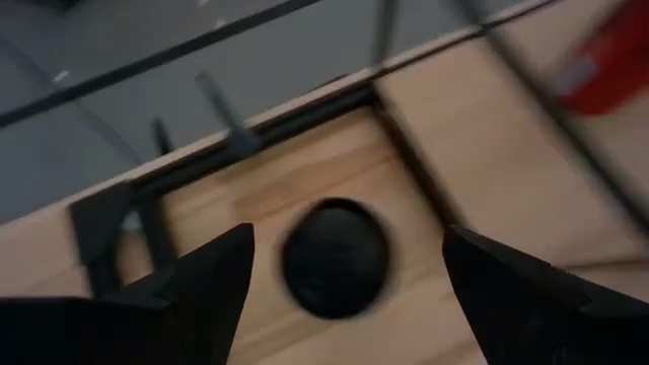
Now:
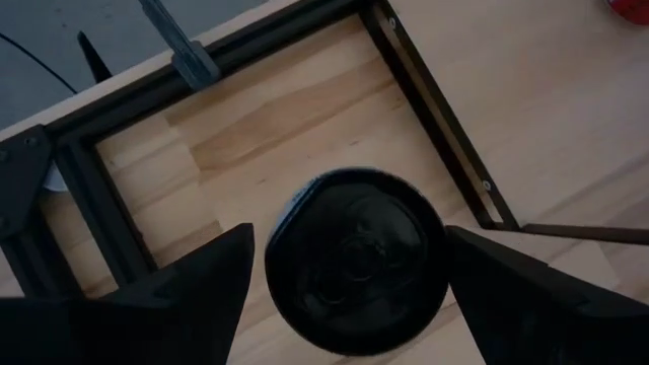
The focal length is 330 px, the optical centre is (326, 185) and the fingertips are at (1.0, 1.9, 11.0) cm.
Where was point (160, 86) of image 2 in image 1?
[215, 155]
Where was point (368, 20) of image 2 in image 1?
[377, 110]
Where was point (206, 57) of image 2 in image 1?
[251, 134]
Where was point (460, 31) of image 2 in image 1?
[446, 118]
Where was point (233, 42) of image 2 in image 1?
[274, 123]
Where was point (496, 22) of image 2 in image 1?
[474, 113]
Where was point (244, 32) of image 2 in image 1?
[283, 117]
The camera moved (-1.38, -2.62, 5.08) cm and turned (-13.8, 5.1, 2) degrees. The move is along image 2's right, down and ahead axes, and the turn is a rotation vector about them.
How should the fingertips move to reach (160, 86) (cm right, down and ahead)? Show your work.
In image 1: (215, 155)
Lens distortion: small, but the shift is too small to rely on once the turn is undone
Estimated depth ≈ 23.5 cm
Right of the camera = (x - centre x) × depth / focal length = (160 - 326) × 23.5 / 330 = -11.8 cm
Down from the camera = (y - centre y) × depth / focal length = (86 - 185) × 23.5 / 330 = -7.0 cm
Offset = (right, down, depth) - fingertips = (-11.8, -7.0, 23.5) - (1.0, 1.9, 11.0) = (-12.8, -8.9, 12.5) cm
If I closed now, would that point be between the fingertips? no
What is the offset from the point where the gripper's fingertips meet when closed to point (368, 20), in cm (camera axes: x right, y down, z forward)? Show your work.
In image 1: (377, 110)
Lens distortion: small
Without the rotation = (377, 110) rotated by (13.8, -5.1, -2) degrees = (346, 20)
Disparity in x = 346 - 368 = -22 px
Pixels from centre = 346 - 326 = 20 px
Depth = (focal length × move right - pixels from centre × move ahead) / disparity = (330 × (-1.38) - 20 × 5.08) / (-22) = (-455.4 - 101.6) / (-22) = -557 / (-22) = 25.3 cm
Right of the camera ≈ 3.3 cm
Down from the camera ≈ -12.8 cm
Offset = (right, down, depth) - fingertips = (3.3, -12.8, 25.3) - (1.0, 1.9, 11.0) = (2.3, -14.7, 14.3) cm
If I closed now, would that point be between the fingertips? no
